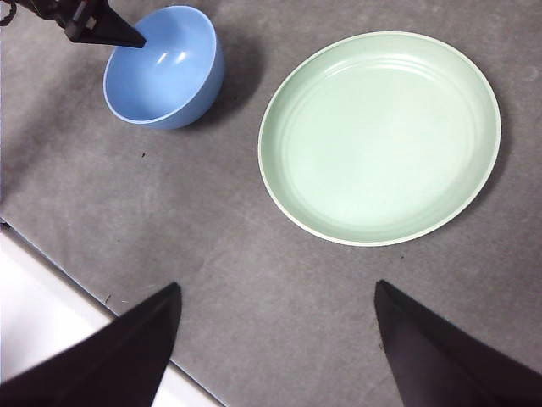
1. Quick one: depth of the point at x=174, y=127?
Approximately 39.9 centimeters.
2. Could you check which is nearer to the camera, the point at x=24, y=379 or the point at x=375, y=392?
Looks like the point at x=24, y=379.
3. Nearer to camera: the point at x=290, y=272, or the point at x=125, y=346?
It's the point at x=125, y=346.
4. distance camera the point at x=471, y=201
Maybe 28.7 centimeters.
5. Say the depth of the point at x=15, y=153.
Depth: 50.7 centimeters.
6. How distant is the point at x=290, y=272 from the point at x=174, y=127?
That's roughly 19.3 centimeters.
